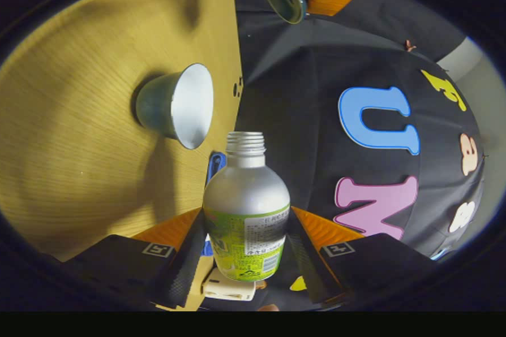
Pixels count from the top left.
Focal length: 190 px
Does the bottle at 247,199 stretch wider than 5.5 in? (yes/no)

No

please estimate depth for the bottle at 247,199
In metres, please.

0.108

